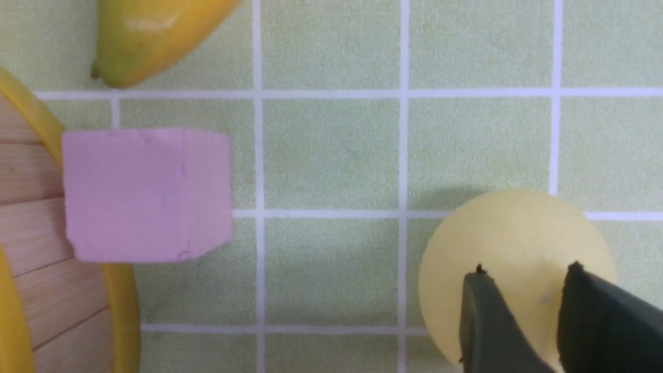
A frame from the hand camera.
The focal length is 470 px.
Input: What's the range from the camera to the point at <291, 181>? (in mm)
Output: Estimated at 156 mm.
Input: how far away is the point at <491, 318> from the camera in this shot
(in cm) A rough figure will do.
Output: Depth: 9 cm.
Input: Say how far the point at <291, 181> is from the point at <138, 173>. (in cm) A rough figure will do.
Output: 5 cm or so.
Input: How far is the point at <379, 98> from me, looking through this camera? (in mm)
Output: The depth is 152 mm.
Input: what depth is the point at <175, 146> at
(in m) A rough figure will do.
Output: It's roughly 0.12 m from the lens.
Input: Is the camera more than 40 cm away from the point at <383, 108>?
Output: no
